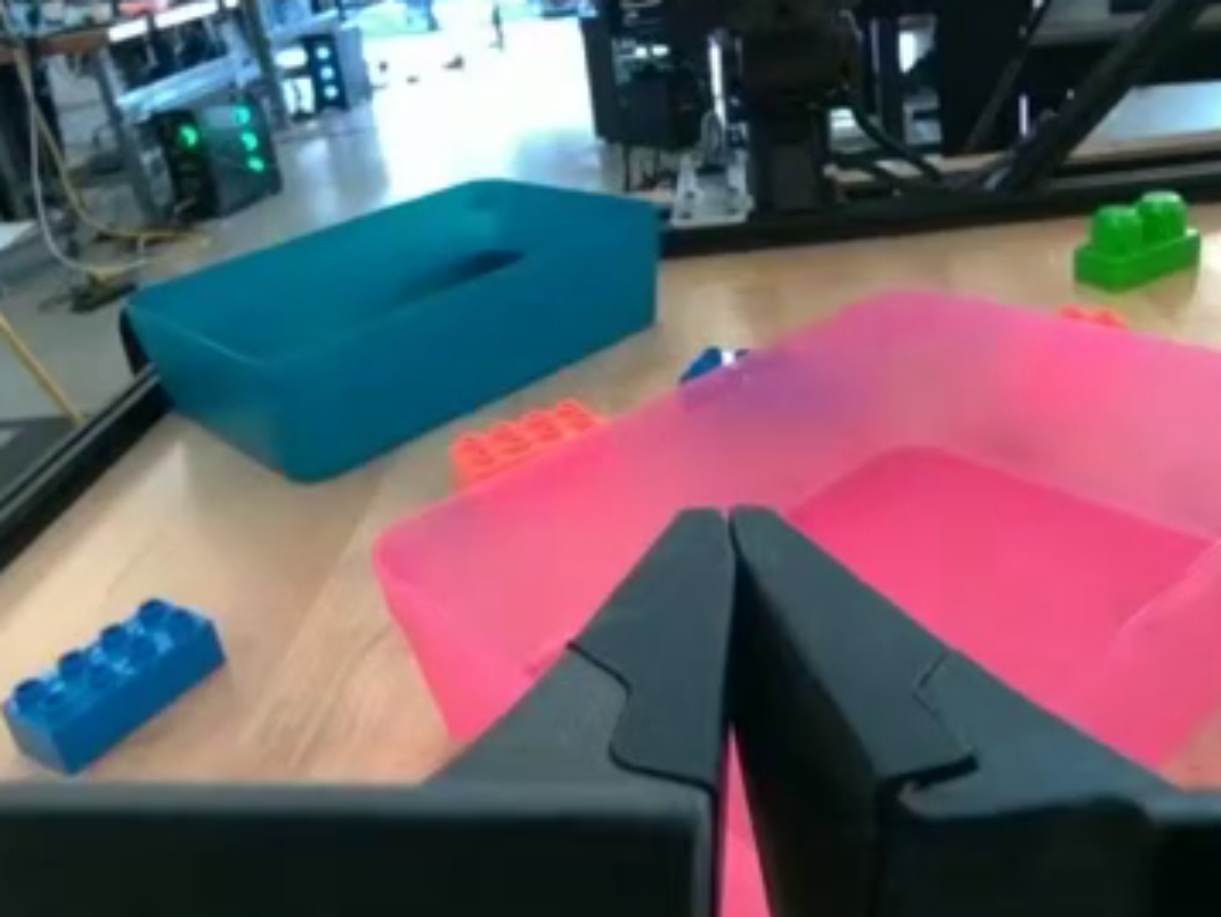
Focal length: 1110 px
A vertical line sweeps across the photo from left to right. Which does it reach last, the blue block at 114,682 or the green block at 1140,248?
the green block
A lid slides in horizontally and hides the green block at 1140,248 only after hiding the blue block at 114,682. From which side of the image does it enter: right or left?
left
